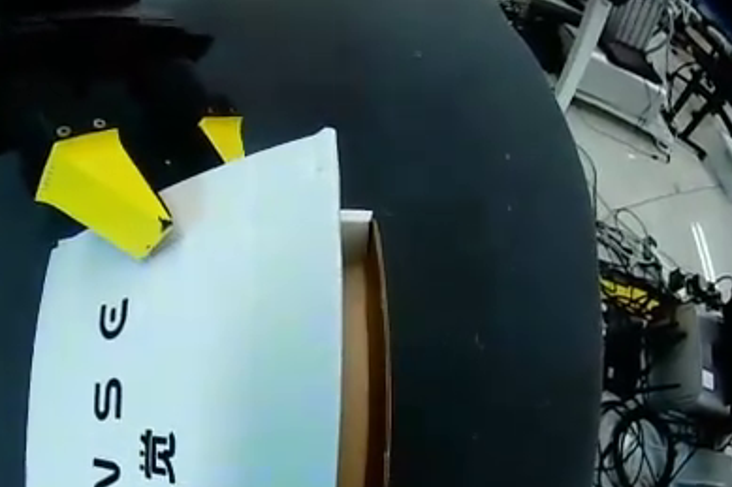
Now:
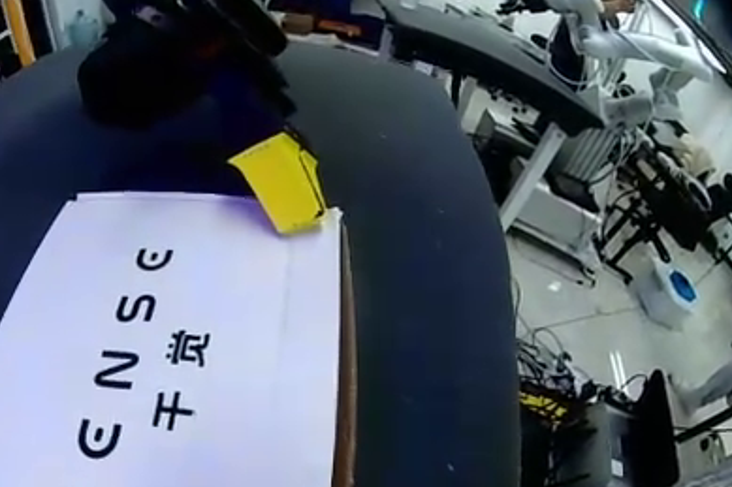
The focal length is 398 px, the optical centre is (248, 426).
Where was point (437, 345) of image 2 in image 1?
[513, 361]
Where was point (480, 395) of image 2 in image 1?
[558, 420]
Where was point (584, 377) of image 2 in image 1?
[671, 264]
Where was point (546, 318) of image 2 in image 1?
[626, 197]
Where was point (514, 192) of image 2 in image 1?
[570, 64]
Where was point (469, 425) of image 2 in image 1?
[541, 460]
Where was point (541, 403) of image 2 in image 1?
[629, 294]
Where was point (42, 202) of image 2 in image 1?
[46, 231]
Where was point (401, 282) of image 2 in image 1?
[470, 277]
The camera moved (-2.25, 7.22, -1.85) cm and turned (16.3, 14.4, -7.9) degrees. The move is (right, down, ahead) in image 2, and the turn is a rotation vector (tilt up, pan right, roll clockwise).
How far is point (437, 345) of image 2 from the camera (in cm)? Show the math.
Match in image 1: (513, 361)
Lens distortion: too large to triangulate
Estimated depth ≈ 18.7 cm
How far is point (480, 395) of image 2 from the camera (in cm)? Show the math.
Match in image 1: (558, 420)
Lens distortion: too large to triangulate
Estimated depth ≈ 17.8 cm
